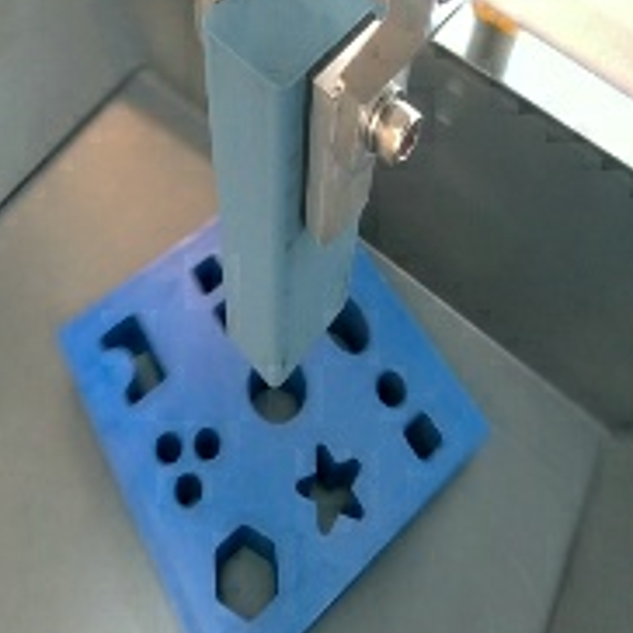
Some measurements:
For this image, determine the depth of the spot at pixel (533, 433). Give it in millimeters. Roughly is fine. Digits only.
458
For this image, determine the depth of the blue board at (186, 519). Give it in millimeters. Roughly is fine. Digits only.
349
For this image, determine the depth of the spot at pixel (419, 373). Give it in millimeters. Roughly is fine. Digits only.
409
